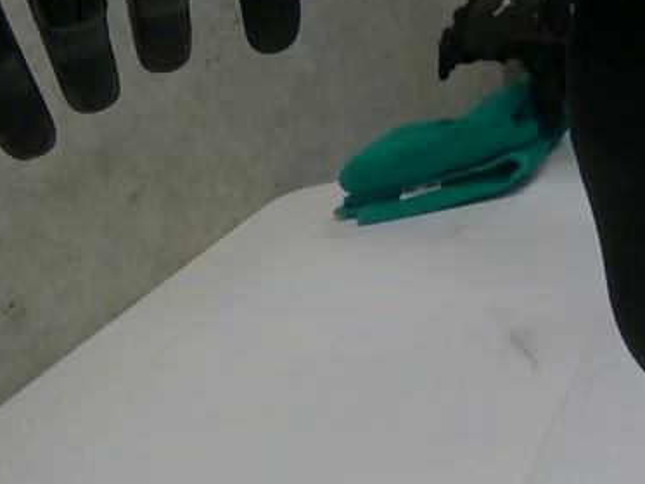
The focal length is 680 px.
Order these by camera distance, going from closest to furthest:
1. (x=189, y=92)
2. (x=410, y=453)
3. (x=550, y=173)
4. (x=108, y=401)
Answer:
(x=410, y=453), (x=108, y=401), (x=550, y=173), (x=189, y=92)

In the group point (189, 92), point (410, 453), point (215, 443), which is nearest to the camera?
point (410, 453)

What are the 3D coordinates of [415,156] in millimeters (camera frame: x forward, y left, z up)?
(694, -93, 84)

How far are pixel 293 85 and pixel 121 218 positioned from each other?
394 mm

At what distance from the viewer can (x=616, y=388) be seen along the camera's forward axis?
1.100ft

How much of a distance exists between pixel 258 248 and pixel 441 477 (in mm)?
500

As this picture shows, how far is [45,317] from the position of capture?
701 mm

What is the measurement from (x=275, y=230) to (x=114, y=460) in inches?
16.79

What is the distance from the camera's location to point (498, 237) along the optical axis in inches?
21.81

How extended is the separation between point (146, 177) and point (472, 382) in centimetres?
55.7

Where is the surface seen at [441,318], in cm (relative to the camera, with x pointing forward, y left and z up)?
(46.3, -8.1, -5.3)

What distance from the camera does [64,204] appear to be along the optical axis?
734 mm

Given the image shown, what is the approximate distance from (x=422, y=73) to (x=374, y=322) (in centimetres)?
98.5

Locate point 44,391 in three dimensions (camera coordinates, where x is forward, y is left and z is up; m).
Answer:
(0.633, 0.269, -0.144)

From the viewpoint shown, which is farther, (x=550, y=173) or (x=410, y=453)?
(x=550, y=173)

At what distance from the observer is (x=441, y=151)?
0.68 metres

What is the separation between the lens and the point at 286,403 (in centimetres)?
43.3

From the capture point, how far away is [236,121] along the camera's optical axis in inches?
37.67

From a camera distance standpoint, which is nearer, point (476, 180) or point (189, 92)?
point (476, 180)

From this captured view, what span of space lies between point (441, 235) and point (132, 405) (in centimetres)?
29.7

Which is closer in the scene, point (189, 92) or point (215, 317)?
point (215, 317)

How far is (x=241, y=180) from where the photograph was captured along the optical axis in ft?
3.13

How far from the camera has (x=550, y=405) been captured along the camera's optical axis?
340 mm
